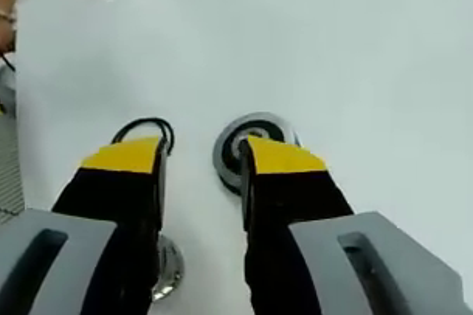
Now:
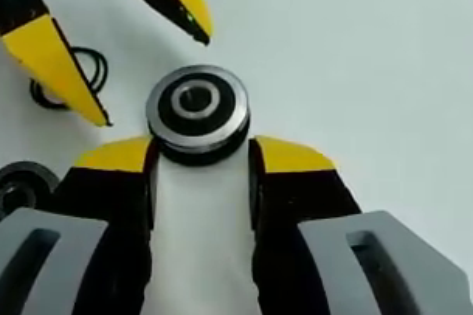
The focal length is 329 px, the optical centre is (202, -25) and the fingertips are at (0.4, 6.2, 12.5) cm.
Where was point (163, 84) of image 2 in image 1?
[224, 136]
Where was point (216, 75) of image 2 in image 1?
[263, 119]
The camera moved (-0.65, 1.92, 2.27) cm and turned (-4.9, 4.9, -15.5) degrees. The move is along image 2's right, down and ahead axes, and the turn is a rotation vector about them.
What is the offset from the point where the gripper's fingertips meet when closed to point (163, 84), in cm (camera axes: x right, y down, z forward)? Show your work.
Same point in image 1: (224, 136)
Lens distortion: too large to triangulate
Estimated depth ≈ 13.4 cm
Right of the camera ≈ -1.7 cm
Down from the camera ≈ 4.6 cm
From the fingertips = (right, down, depth) − fingertips = (-1.7, 4.6, 13.4) − (0.4, 6.2, 12.5) = (-2.1, -1.6, 0.9) cm
Would closing now pinch that exact spot? maybe
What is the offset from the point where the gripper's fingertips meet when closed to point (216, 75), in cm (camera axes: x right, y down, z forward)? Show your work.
Same point in image 1: (263, 119)
Lens distortion: too large to triangulate
Estimated depth ≈ 13.4 cm
Right of the camera = (x − centre x) × depth / focal length = (216 − 202) × 13.4 / 329 = 0.6 cm
Down from the camera = (y − centre y) × depth / focal length = (75 − (-25)) × 13.4 / 329 = 4.1 cm
From the fingertips = (right, down, depth) − fingertips = (0.6, 4.1, 13.4) − (0.4, 6.2, 12.5) = (0.2, -2.1, 0.9) cm
Would closing now pinch that exact spot? no
